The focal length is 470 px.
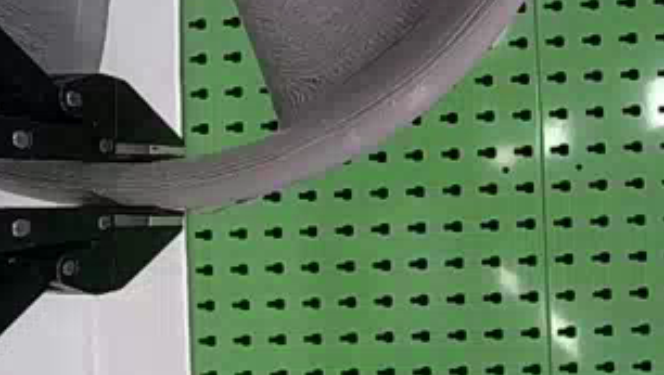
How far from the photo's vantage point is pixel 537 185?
60.7 centimetres

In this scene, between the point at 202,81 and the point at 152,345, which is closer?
the point at 152,345

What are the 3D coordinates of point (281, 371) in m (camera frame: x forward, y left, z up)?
(0.666, 0.070, -0.259)

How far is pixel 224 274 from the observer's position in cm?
67.2

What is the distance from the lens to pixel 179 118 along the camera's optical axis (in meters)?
0.666

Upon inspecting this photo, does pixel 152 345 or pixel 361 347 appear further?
pixel 361 347

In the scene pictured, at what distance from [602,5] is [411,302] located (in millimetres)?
479

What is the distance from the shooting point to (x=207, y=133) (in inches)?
26.77

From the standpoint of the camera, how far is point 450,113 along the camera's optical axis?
2.095ft

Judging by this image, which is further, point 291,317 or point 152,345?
point 291,317

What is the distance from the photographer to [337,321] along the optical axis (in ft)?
2.130

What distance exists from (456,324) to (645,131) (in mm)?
362

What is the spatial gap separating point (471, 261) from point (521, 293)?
0.078 metres

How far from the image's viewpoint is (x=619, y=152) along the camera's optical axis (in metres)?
0.591

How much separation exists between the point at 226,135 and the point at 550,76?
45.8 centimetres

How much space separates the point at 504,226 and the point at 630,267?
0.559 feet

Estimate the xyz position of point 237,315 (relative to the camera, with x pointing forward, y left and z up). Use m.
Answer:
(0.668, 0.130, -0.179)

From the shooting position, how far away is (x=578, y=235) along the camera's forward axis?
59.4cm

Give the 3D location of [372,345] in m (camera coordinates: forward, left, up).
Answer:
(0.641, -0.056, -0.217)

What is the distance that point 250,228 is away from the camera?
668 mm

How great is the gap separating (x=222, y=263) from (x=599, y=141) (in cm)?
54.3
